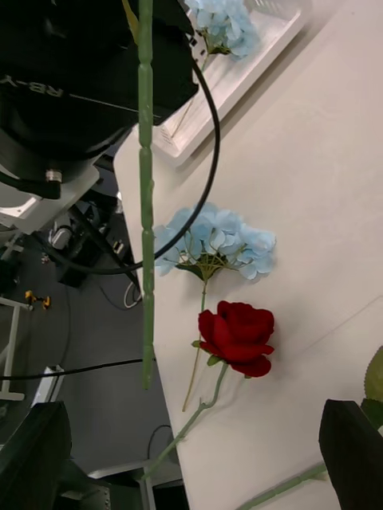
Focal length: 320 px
Input: Quick one: depth of the green stem at column 203, row 406? (Unit: centimeters)
Output: 39.2
Input: Hey, how wide's the red rose? (Unit: centimeters)
Output: 7.0
